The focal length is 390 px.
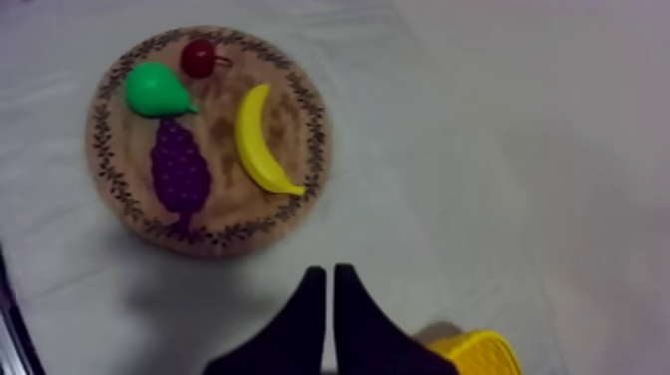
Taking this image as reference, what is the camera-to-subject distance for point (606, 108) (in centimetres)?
45.7

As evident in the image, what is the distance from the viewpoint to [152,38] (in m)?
0.443

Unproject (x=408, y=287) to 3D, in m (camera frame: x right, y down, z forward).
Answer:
(0.080, 0.127, 0.484)

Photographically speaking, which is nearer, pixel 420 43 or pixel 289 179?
pixel 289 179

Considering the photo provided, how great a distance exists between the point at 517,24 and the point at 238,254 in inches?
20.78

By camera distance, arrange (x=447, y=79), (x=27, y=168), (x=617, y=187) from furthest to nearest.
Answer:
(x=447, y=79)
(x=617, y=187)
(x=27, y=168)

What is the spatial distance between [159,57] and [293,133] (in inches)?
8.14

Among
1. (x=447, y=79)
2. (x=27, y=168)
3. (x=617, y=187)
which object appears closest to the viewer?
(x=27, y=168)

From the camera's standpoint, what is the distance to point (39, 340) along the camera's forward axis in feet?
0.974

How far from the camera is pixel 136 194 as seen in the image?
0.383 metres

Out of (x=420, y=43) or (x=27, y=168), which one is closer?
(x=27, y=168)

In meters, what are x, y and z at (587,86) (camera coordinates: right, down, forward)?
(0.352, -0.150, 0.471)

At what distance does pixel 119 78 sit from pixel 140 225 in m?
0.193

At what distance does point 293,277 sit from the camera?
43.2 cm

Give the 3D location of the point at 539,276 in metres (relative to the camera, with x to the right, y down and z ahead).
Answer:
(0.326, 0.147, 0.581)

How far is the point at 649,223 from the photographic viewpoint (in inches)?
17.20

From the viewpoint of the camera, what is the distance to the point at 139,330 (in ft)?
1.140

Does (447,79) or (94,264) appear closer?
(94,264)

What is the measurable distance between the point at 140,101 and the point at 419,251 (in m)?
0.395

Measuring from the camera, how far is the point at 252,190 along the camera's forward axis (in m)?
0.434

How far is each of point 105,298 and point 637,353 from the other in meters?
0.771

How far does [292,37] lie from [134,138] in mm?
267

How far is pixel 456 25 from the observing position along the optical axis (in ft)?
2.028
